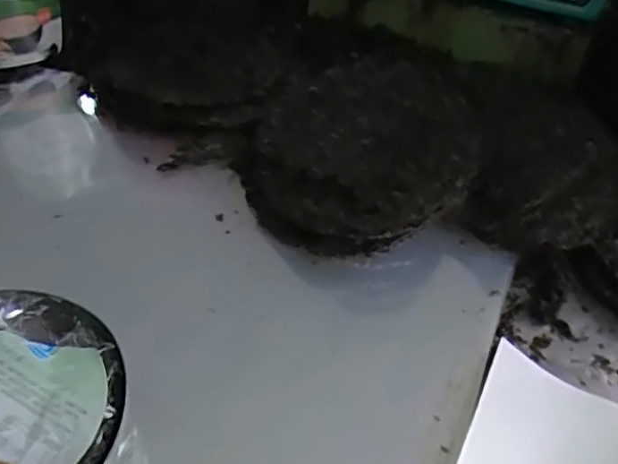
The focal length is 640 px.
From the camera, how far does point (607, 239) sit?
2.019 ft

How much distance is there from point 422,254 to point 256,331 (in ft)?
0.637

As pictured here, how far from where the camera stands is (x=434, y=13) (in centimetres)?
78.8

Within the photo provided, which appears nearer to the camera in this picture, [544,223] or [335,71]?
[544,223]

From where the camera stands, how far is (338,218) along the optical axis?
21.20 inches

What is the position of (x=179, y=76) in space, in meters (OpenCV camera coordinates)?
(-0.139, -0.167, 0.677)

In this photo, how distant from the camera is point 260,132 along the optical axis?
0.624m

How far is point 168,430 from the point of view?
44.2 centimetres

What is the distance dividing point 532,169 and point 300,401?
296 millimetres

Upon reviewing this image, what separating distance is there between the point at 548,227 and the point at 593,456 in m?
0.212

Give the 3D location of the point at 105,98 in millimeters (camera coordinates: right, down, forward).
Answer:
(-213, -140, 657)

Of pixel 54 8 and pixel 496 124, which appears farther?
pixel 54 8

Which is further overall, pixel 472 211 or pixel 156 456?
pixel 472 211

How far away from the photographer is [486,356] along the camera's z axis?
519 mm

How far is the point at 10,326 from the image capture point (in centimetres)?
42.4

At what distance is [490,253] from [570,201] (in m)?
0.096

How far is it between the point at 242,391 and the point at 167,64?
37.9 centimetres

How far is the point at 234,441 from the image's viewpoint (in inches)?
17.65

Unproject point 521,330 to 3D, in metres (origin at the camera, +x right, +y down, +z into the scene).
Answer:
(0.185, 0.085, 0.563)

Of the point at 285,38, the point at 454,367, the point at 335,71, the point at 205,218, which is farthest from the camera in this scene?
the point at 285,38

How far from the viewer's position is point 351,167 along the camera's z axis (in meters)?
0.570

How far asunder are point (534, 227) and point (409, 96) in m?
0.169

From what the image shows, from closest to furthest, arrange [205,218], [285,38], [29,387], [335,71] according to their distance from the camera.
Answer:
[29,387] < [205,218] < [335,71] < [285,38]
